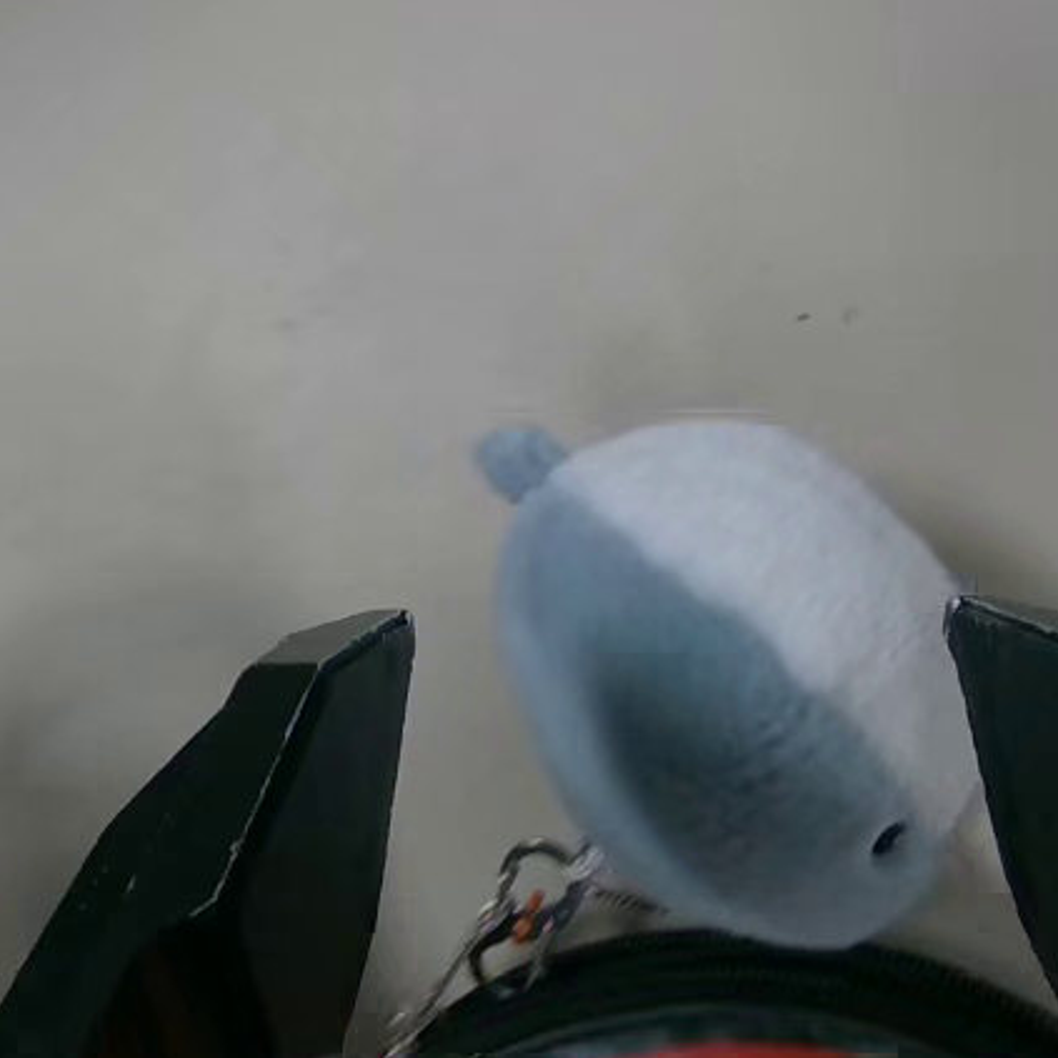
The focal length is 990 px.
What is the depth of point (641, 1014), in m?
0.154
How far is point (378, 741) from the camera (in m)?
0.092
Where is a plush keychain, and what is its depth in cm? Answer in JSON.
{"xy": [731, 669], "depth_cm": 11.8}
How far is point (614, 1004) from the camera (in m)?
0.157
